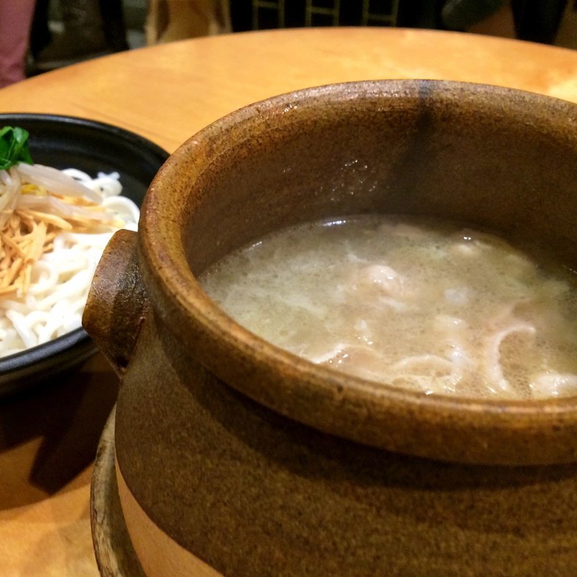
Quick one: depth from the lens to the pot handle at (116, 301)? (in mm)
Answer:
302 mm
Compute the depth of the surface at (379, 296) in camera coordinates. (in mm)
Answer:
352 mm
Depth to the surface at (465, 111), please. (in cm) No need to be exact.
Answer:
34 cm
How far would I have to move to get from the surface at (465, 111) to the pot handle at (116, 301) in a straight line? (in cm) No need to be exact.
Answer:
13 cm
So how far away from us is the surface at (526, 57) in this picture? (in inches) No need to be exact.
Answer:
26 in
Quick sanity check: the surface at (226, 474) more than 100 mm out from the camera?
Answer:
yes
